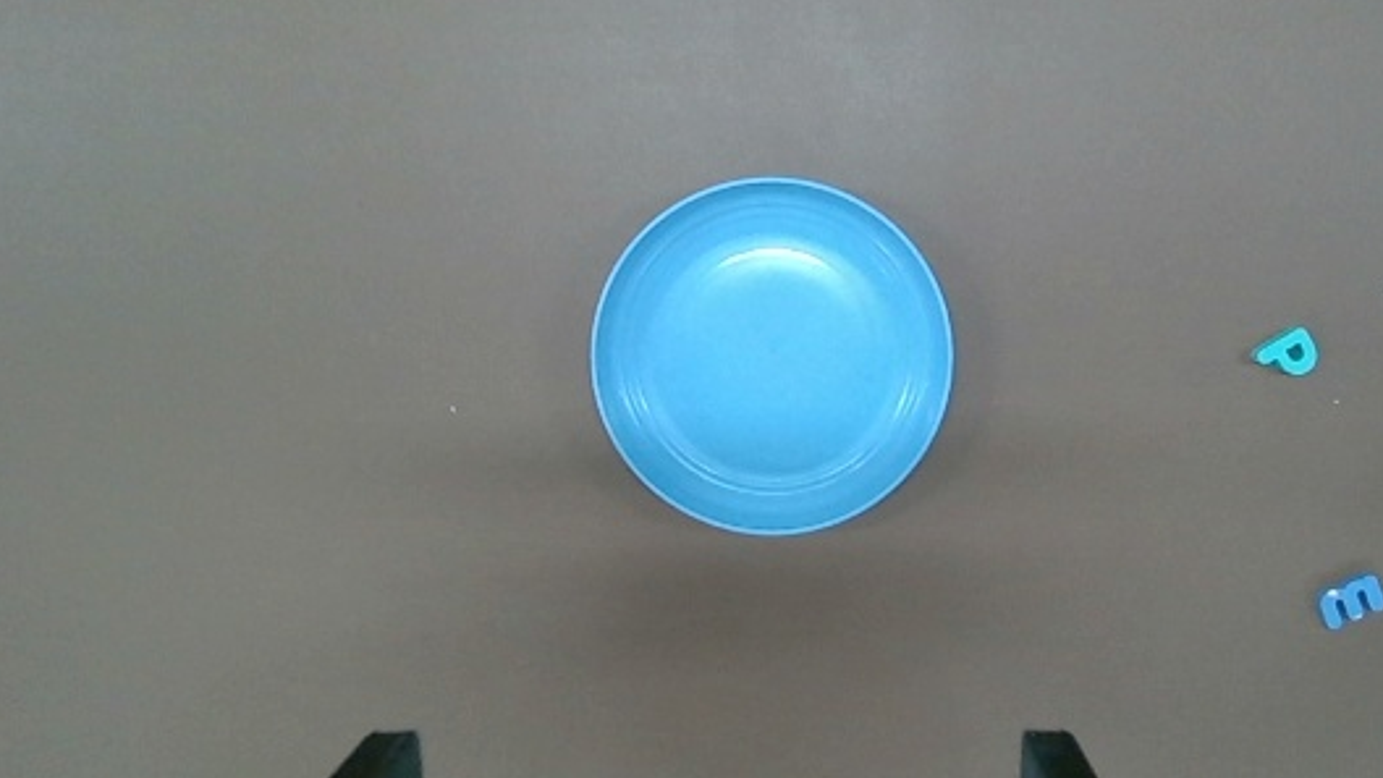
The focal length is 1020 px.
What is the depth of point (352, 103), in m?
0.558
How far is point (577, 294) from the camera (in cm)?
57.4
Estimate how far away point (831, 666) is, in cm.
60.4
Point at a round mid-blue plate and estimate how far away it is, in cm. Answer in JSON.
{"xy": [771, 360], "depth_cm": 57.4}
